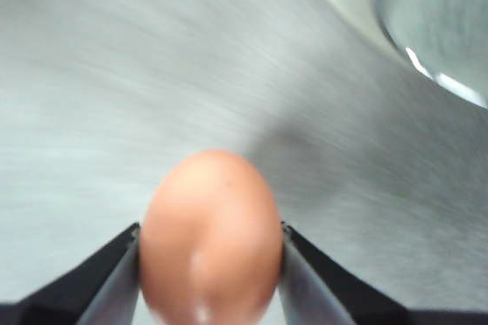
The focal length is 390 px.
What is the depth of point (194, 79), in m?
0.196
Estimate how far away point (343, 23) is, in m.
0.183
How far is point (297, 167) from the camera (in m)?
0.187
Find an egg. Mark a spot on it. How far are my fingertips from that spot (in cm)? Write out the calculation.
Where the fingertips would meet: pixel (214, 232), depth ≈ 13.4 cm
Egg: pixel (212, 240), depth ≈ 10.0 cm
Forward = object depth - fingertip depth = 10.0 - 13.4 = -3.4 cm
Right of the fingertips ≈ 0.0 cm
Down from the fingertips ≈ -0.5 cm
Total distance = √(forward² + right² + down²) = √((-3.4)² + 0.0² + (-0.5)²) = 3.4 cm
